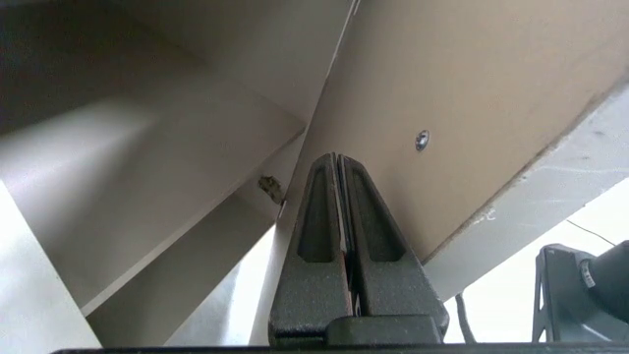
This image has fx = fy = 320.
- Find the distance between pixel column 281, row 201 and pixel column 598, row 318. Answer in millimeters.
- 490 mm
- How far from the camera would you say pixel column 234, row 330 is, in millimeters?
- 684 mm
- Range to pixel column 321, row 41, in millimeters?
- 431 mm
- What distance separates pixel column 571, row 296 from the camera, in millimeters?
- 381 mm
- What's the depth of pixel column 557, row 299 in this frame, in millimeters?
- 380 mm
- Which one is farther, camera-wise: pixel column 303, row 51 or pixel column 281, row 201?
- Pixel column 281, row 201
